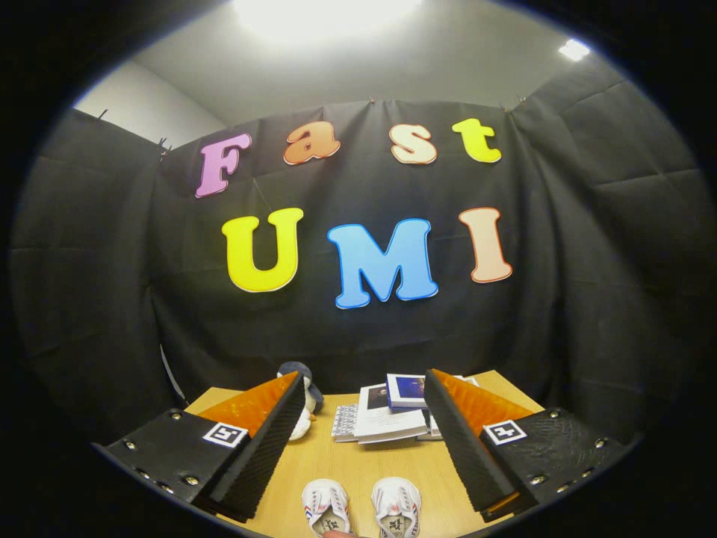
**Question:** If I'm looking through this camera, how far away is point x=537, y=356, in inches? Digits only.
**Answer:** 27.5

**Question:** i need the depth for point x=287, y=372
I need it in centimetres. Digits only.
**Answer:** 58.8

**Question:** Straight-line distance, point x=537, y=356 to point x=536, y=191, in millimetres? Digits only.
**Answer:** 738

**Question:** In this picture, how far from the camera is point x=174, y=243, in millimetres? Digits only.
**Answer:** 879

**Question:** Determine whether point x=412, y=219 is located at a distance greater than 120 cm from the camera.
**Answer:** no

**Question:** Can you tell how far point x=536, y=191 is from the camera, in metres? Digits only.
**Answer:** 0.726

